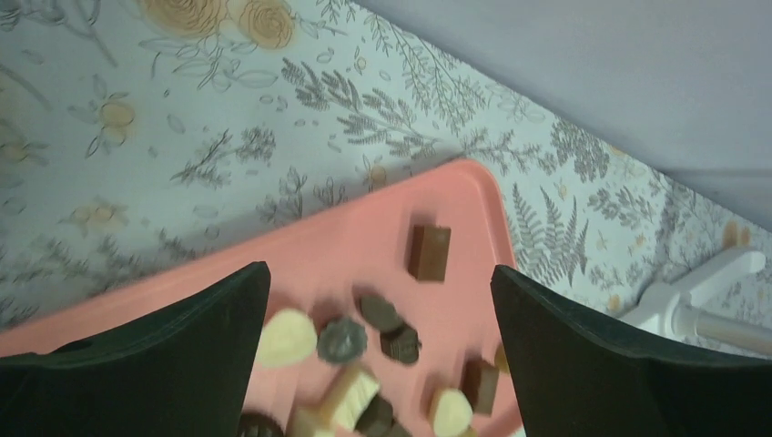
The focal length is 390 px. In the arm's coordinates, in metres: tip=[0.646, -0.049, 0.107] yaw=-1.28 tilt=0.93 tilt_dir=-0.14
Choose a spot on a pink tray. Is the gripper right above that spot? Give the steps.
Pink tray: pixel (336, 254)
Spot straight below the gripper: (308, 246)
Offset right in the picture ≈ 0.018 m
Offset up in the picture ≈ -0.005 m
Picture right, in the arm's axes = (cos(yaw), sin(yaw)) = (cos(-1.28), sin(-1.28)) = (0.287, -0.958)
Picture up, in the arm's axes = (-sin(yaw), cos(yaw)) = (0.958, 0.287)
Move = offset right · picture right + offset up · picture up = 0.018 · (0.287, -0.958) + (-0.005) · (0.958, 0.287) = (0.000, -0.019) m
Target = tip + move = (0.646, -0.049) + (0.000, -0.019) = (0.646, -0.068) m
Distance to move = √(0.000² + (-0.019)²) = 0.019 m
Lined up (within 0.02 m)? 0.019 < 0.02, so yes
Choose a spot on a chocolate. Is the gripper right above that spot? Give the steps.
Chocolate: pixel (430, 246)
Spot straight below the gripper: (308, 246)
Offset right in the picture ≈ 0.079 m
Offset up in the picture ≈ -0.003 m
Picture right, in the arm's axes = (cos(yaw), sin(yaw)) = (cos(-1.28), sin(-1.28)) = (0.287, -0.958)
Picture up, in the arm's axes = (-sin(yaw), cos(yaw)) = (0.958, 0.287)
Move = offset right · picture right + offset up · picture up = 0.079 · (0.287, -0.958) + (-0.003) · (0.958, 0.287) = (0.020, -0.077) m
Target = tip + move = (0.646, -0.049) + (0.020, -0.077) = (0.666, -0.126) m
Distance to move = √(0.020² + (-0.077)²) = 0.080 m
Lined up (within 0.02 m)? 0.080 ≥ 0.02, so no
